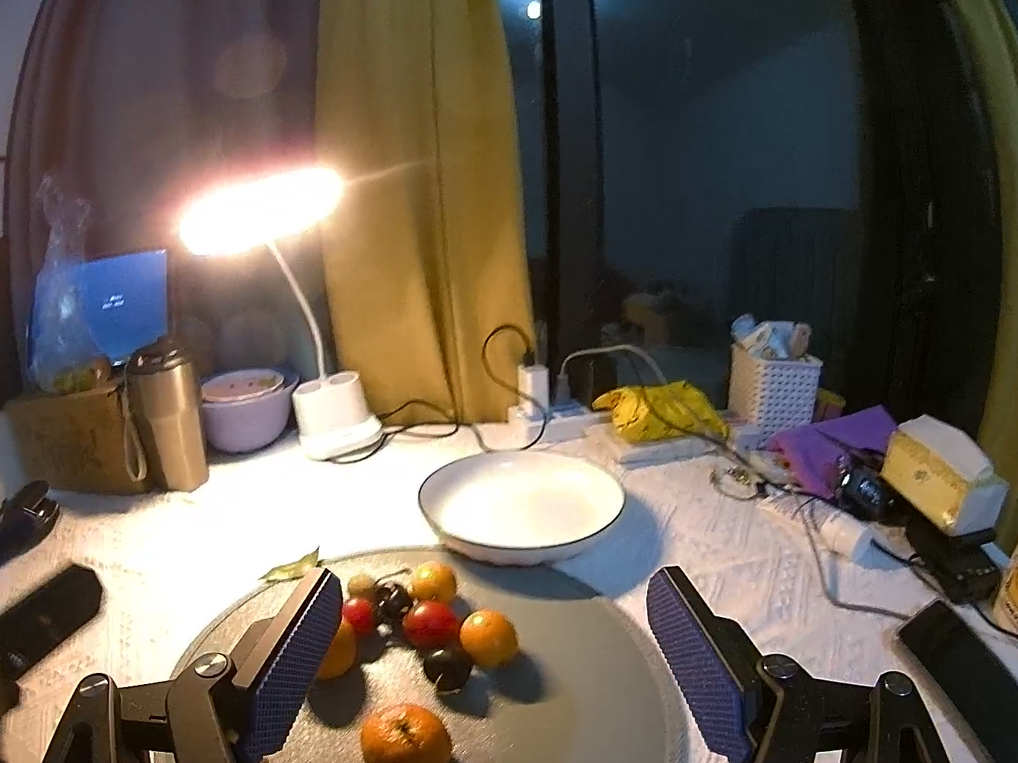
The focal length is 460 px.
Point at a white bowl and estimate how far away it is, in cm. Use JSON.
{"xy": [527, 505], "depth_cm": 41.7}
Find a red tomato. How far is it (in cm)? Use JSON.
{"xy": [432, 623], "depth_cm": 26.2}
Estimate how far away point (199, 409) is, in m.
0.44
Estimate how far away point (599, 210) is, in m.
0.56
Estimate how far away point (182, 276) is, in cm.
52.3
